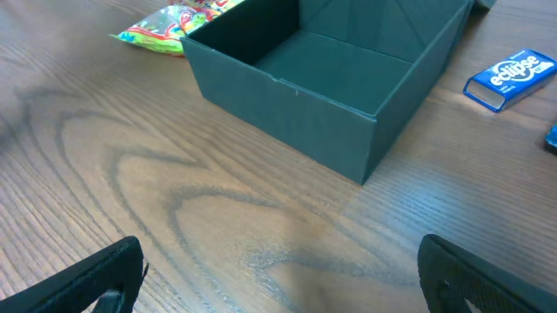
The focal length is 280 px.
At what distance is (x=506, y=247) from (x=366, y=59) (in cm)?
23.2

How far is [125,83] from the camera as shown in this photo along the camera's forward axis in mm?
366

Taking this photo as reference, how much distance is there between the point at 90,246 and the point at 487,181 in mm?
328

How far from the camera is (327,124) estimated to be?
8.24 inches

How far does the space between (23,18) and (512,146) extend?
0.790 m

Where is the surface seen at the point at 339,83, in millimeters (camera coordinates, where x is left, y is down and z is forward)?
(-71, -80, 313)

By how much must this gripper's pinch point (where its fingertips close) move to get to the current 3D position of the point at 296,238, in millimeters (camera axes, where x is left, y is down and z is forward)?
(-16, 29, 120)

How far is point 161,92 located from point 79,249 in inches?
7.61

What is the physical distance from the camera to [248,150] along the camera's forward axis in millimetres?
272

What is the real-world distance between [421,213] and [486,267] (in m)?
0.158

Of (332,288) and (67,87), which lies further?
(67,87)

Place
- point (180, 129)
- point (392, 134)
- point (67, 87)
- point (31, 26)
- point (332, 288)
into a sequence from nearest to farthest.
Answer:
point (332, 288) < point (392, 134) < point (180, 129) < point (67, 87) < point (31, 26)

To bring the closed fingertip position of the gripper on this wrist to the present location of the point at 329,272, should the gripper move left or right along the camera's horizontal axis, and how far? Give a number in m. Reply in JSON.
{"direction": "right", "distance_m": 0.038}

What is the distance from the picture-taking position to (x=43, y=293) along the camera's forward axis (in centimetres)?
6.2

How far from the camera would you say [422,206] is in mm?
219

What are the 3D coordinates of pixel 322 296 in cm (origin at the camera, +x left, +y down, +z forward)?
(-3.1, 9.4, 18.8)

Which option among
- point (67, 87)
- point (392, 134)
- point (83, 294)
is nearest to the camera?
point (83, 294)

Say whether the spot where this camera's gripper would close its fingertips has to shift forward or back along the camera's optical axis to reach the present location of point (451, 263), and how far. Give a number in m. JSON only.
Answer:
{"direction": "back", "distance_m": 0.020}

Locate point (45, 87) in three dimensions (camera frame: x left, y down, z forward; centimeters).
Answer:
(31.5, -9.3, 38.2)

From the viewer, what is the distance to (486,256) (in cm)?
19.2

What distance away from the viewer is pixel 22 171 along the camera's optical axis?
0.290 metres

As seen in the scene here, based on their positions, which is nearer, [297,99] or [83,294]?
[83,294]

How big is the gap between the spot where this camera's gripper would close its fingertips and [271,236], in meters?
0.126

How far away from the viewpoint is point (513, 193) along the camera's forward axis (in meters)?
0.217

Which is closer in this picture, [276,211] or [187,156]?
[276,211]

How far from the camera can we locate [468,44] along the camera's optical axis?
0.335 metres

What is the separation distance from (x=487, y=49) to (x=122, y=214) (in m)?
0.427
